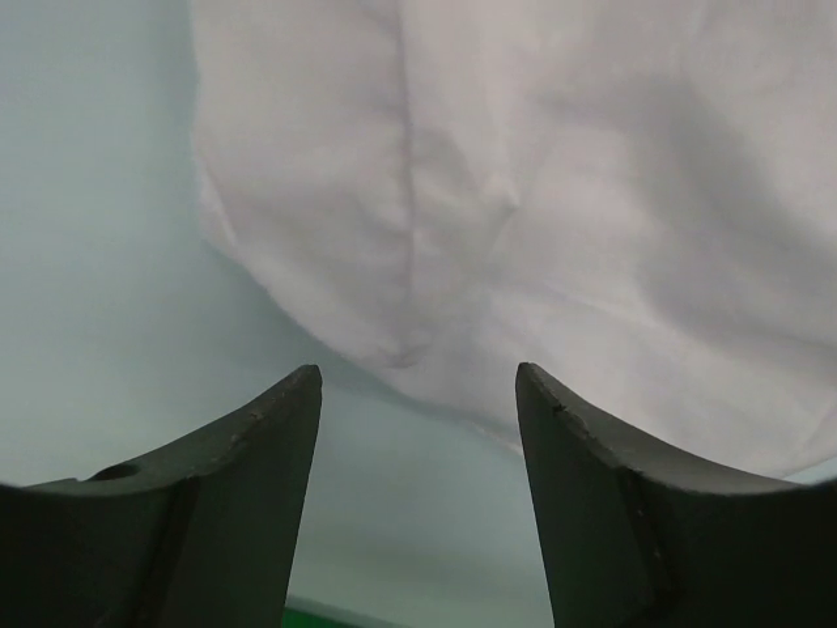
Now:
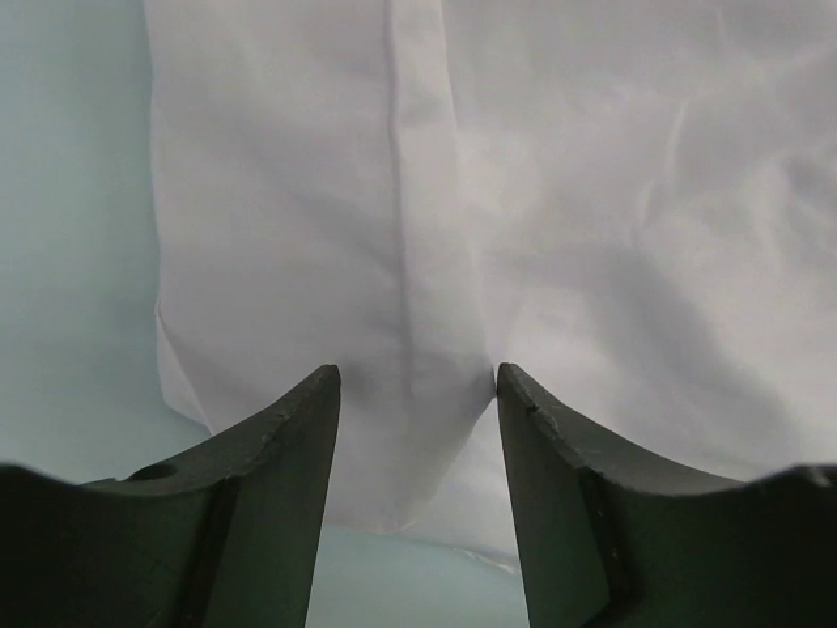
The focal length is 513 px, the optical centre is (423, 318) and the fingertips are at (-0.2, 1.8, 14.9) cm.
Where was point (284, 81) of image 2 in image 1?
out of view
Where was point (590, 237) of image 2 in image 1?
[629, 61]
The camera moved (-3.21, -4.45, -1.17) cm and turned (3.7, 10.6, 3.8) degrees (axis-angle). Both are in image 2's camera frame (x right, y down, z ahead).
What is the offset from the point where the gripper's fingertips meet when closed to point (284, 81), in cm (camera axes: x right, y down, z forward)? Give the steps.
In image 1: out of view, so can't triangulate
Depth by eye ≈ 15.2 cm
Right of the camera = (x − centre x) × depth / focal length = (284 − 423) × 15.2 / 513 = -4.1 cm
Down from the camera = (y − centre y) × depth / focal length = (81 − 318) × 15.2 / 513 = -7.0 cm
From the fingertips = (right, down, depth) − fingertips = (-4.1, -7.0, 15.2) − (-0.2, 1.8, 14.9) = (-3.9, -8.8, 0.3) cm
If I closed now, would that point be between the fingertips? no
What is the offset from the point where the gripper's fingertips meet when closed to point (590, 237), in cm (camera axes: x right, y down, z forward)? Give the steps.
In image 1: (629, 61)
Lens distortion: small
With the camera's turn undone = (629, 61) rotated by (-3.7, -10.6, -3.8) degrees = (506, 104)
Shift in y = 104 − 237 = -133 px
Pixels from centre = 104 − 318 = -214 px
Depth = (focal length × move down − pixels from centre × move ahead) / shift = (513 × (-4.45) − (-214) × (-1.17)) / (-133) = (-2282.85 − 250.38) / (-133) = -2533.23 / (-133) = 19.0 cm
Right of the camera = (x − centre x) × depth / focal length = (590 − 423) × 19.0 / 513 = 6.2 cm
Down from the camera = (y − centre y) × depth / focal length = (237 − 318) × 19.0 / 513 = -3.0 cm
From the fingertips = (right, down, depth) − fingertips = (6.2, -3.0, 19.0) − (-0.2, 1.8, 14.9) = (6.4, -4.8, 4.1) cm
If I closed now, would that point be between the fingertips? no
